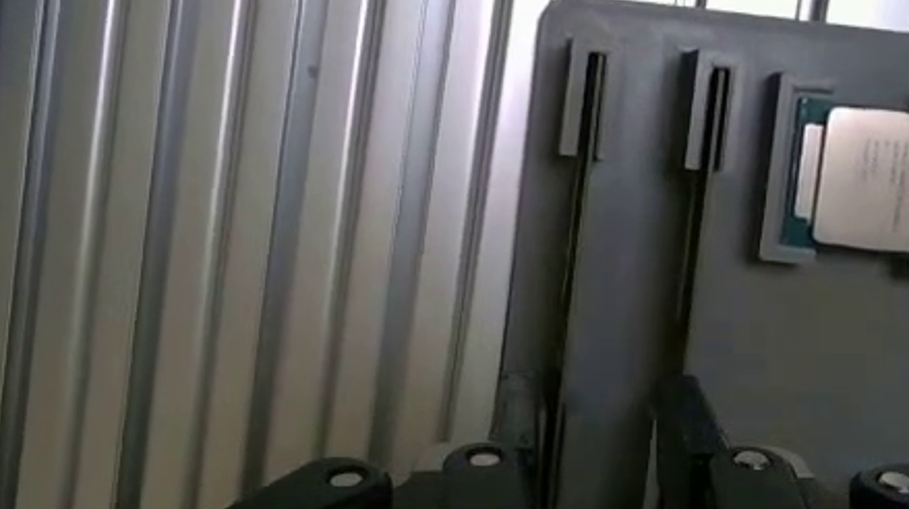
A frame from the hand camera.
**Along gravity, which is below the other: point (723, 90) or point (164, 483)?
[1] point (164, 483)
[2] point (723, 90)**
[1] point (164, 483)

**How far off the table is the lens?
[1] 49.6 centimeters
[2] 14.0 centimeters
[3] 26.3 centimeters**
[3] 26.3 centimeters

